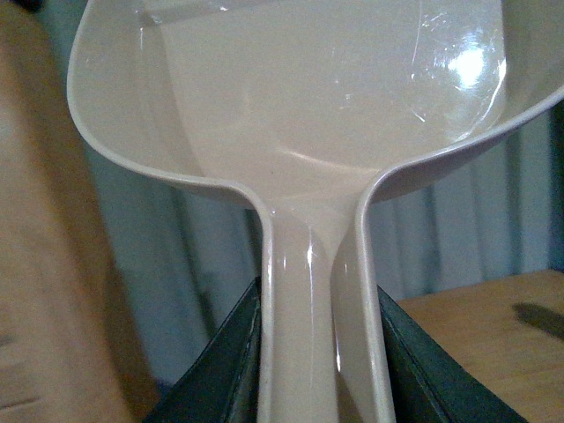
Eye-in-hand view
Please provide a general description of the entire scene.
A glossy, pale cream-pink object with a narrow, grooved stem that flares into a broad, scoop-like shape dominates the foreground, with dark gripper fingers at the bottom edge on either side of the stem. Behind it, a brown wooden-looking surface extends to the right, and a blurred tan object stands along the left side. A grey-blue backdrop with vertical folds fills much of the background.
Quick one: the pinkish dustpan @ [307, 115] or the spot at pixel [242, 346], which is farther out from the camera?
The pinkish dustpan @ [307, 115].
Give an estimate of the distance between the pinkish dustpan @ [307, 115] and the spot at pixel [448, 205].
~0.628 m.
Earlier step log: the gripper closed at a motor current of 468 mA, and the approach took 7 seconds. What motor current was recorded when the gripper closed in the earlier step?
The recorded motor current was 468 mA.
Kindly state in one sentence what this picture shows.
The picture shows a close view of a shiny, pale, scoop-shaped object between dark gripper fingers, with a brown surface and a grey-blue folded backdrop behind it.
